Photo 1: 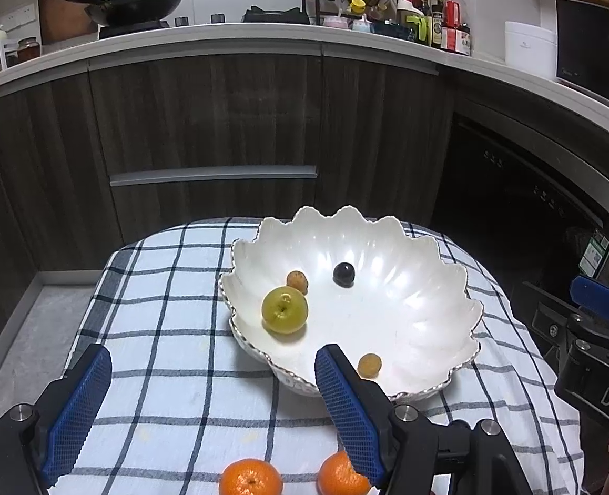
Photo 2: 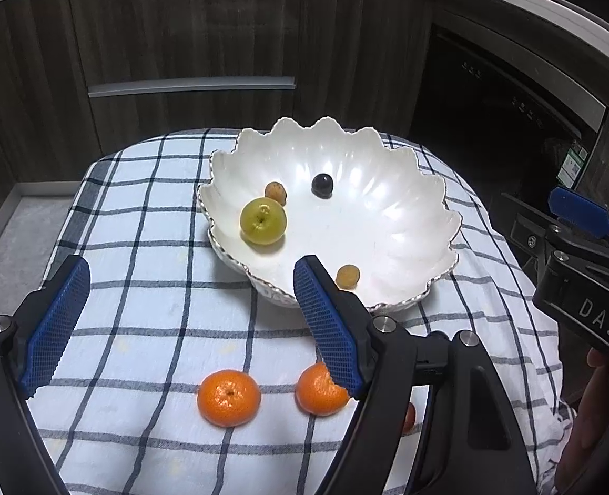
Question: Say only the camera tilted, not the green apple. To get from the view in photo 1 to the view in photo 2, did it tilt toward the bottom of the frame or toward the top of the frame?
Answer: toward the bottom of the frame

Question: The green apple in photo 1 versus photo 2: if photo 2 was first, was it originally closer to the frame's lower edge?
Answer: no

